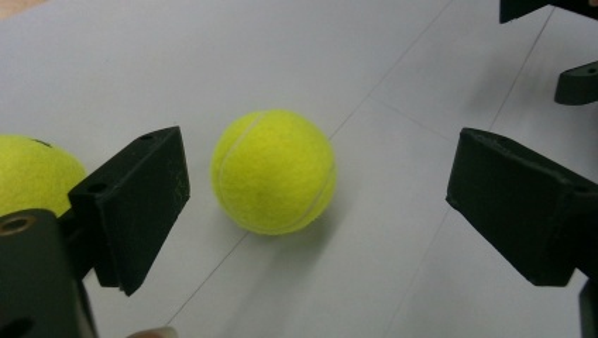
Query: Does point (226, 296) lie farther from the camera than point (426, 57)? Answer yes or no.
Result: no
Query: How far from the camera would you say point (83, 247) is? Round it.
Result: 6 centimeters
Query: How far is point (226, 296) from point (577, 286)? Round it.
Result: 20 centimeters
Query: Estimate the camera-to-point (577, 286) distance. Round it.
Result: 18 centimeters
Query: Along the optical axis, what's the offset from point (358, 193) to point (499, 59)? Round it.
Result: 9 centimeters
